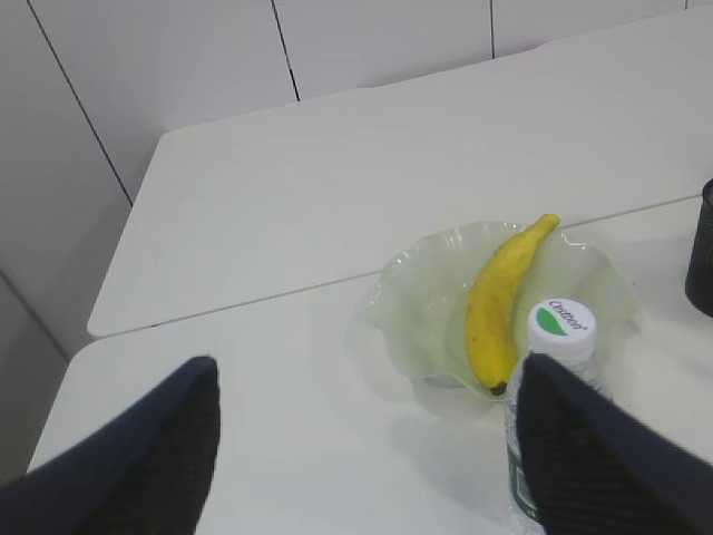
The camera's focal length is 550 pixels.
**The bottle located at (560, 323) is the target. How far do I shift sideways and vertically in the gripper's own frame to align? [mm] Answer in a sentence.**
The in-plane displacement from the gripper axis to the bottle located at (560, 323) amounts to 96 mm right and 57 mm down.

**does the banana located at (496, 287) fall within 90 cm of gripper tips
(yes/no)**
Yes

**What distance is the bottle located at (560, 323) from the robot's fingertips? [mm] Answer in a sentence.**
The Euclidean distance from the gripper fingertips to the bottle located at (560, 323) is 177 mm.

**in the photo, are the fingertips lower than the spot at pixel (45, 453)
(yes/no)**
No.

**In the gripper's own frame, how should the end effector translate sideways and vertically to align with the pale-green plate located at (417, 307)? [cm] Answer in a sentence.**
The in-plane displacement from the gripper axis to the pale-green plate located at (417, 307) amounts to 5.3 cm right and 16.8 cm down.

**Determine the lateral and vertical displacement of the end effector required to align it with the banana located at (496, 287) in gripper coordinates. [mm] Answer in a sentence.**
The alignment correction needed for the banana located at (496, 287) in the gripper's own frame is 119 mm right and 133 mm down.

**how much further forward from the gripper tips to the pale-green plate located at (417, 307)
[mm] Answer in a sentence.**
In the pointing direction, the distance still to close between the jaws and the pale-green plate located at (417, 307) is 370 mm.

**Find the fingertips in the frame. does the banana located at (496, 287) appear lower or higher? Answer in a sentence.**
The banana located at (496, 287) is higher in the frame.

